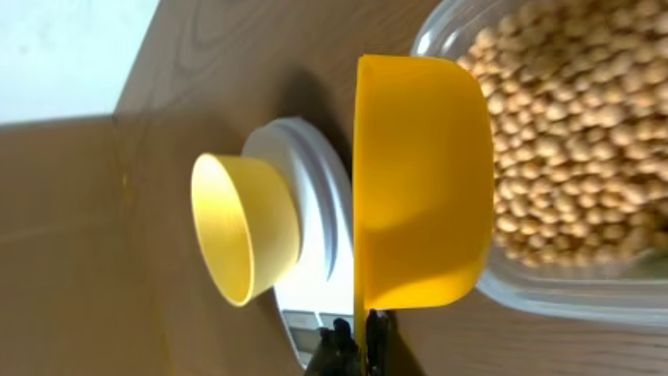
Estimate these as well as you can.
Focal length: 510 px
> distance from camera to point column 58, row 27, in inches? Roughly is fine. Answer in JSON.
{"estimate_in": 28}
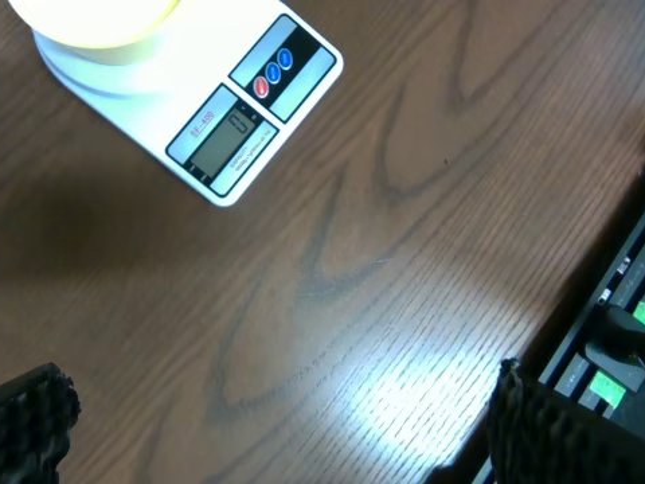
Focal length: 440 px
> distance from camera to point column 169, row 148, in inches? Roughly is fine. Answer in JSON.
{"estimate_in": 12}
